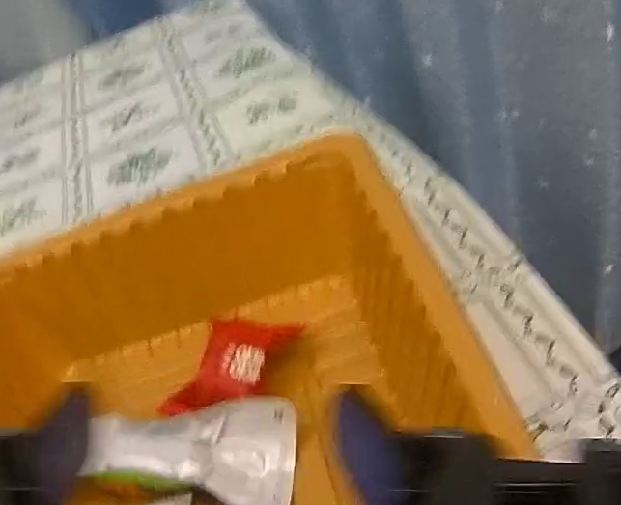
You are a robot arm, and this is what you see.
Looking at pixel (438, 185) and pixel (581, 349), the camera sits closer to pixel (581, 349).
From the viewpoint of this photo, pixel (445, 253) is 36.2cm away.
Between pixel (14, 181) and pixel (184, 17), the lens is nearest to pixel (14, 181).
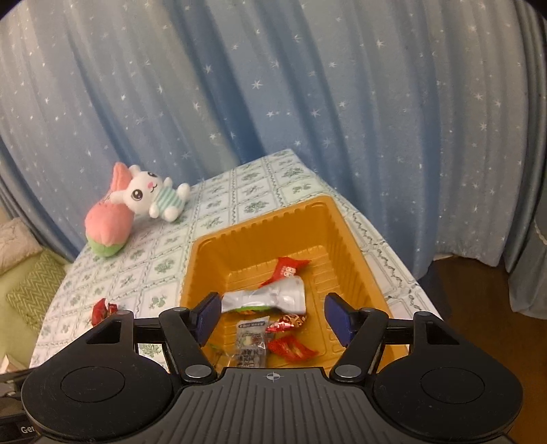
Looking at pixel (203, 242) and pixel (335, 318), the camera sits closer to pixel (335, 318).
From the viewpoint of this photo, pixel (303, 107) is 71.0cm away.
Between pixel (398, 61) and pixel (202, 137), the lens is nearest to pixel (398, 61).
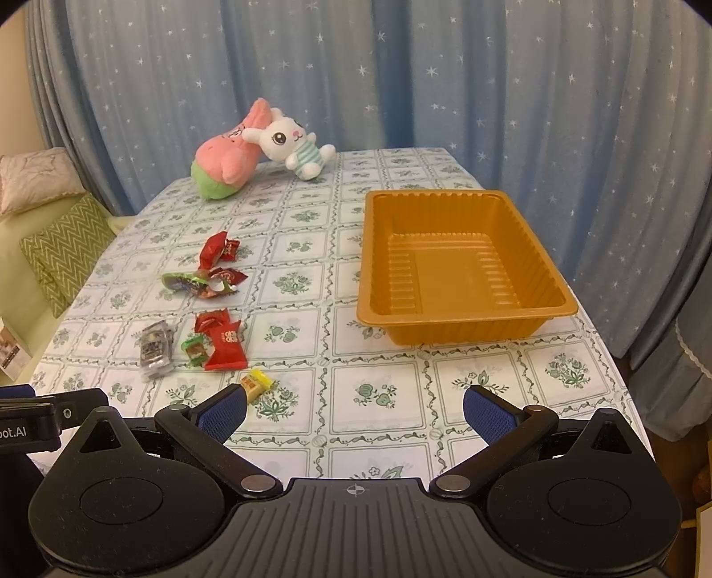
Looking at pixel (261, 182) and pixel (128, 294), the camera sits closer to pixel (128, 294).
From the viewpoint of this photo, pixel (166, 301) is 43.5cm away.
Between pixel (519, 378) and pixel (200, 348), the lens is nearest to pixel (519, 378).
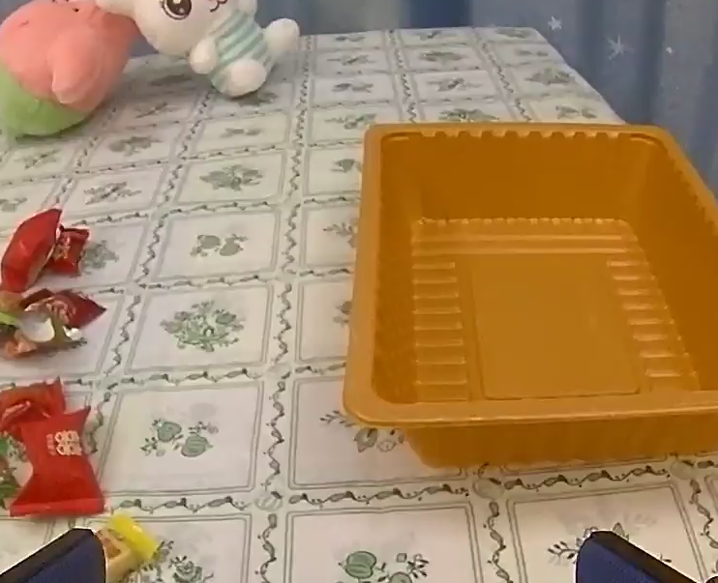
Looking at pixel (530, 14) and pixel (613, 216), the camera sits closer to pixel (613, 216).
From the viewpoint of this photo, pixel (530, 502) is 31.7cm away.
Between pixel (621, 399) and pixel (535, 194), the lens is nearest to pixel (621, 399).
